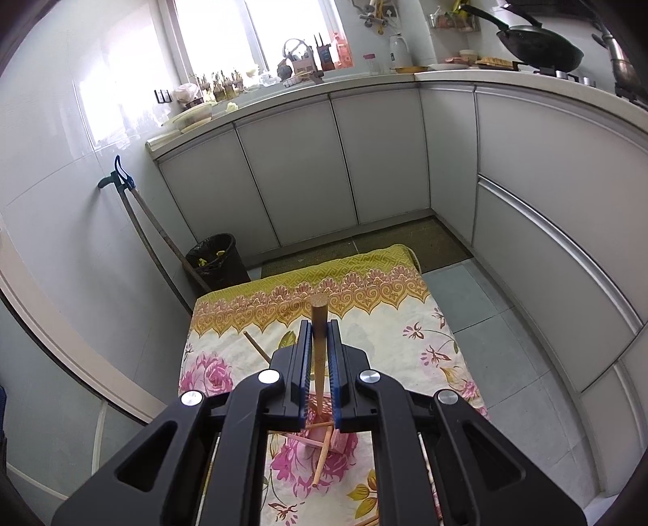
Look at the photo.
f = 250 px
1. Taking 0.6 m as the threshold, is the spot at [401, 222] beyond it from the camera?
Yes
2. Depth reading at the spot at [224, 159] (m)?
0.938 m
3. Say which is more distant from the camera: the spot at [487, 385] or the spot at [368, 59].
The spot at [368, 59]
